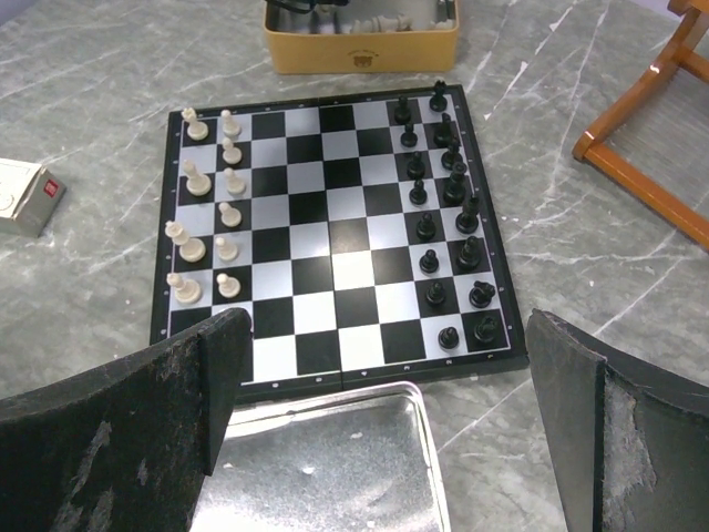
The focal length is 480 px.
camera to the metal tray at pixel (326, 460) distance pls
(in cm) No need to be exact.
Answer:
34 cm
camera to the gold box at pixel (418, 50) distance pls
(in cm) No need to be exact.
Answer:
47 cm
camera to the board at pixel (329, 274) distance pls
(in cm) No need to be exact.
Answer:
39 cm
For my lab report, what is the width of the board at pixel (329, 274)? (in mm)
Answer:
282 mm
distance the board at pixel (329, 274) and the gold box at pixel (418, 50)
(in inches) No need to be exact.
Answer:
10 in
